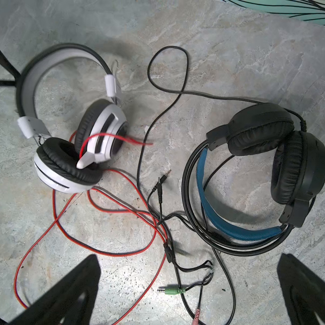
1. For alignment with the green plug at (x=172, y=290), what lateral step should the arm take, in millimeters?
26 millimeters to the left
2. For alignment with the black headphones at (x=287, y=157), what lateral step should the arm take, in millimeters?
135 millimeters to the right
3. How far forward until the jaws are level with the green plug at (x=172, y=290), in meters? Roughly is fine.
around 0.12 meters
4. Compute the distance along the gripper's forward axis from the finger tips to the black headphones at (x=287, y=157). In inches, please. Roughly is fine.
around 6 inches
